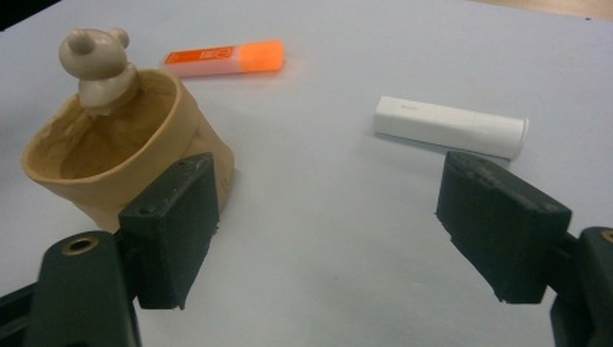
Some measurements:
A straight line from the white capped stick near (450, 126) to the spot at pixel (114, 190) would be 7 inches long.
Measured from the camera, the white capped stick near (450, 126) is 8 inches away.
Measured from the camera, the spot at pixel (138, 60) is 13 inches away.
